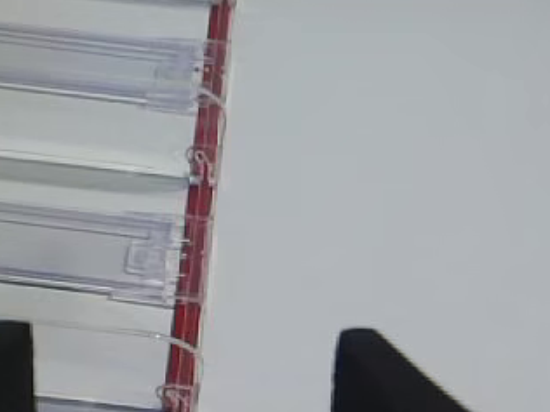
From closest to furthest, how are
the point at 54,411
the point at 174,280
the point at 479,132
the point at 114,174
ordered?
the point at 54,411, the point at 174,280, the point at 114,174, the point at 479,132

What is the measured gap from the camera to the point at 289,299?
0.332 metres

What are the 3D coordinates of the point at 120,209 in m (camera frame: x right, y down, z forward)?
(-0.063, 0.001, 0.345)

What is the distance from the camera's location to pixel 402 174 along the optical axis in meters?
0.378

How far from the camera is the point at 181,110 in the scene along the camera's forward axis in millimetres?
382

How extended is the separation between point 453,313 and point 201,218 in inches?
4.17

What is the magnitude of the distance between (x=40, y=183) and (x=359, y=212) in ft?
0.440

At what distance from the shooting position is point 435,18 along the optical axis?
444 mm

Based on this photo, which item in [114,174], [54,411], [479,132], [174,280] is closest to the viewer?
[54,411]

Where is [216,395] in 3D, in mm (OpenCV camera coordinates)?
(-21, 68, 304)

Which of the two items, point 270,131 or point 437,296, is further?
point 270,131

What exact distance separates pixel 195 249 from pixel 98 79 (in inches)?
4.06

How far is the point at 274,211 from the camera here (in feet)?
1.167

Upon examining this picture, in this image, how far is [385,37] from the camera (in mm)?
430

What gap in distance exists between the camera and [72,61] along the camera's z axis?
1.282ft

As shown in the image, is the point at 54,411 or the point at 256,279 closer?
the point at 54,411

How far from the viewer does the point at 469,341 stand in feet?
1.092

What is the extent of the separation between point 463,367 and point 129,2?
23.6 cm

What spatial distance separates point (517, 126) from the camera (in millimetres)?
406

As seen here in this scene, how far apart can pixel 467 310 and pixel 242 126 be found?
0.407ft

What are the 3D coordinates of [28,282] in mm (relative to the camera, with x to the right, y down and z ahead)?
(-94, 29, 318)

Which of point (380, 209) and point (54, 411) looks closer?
point (54, 411)
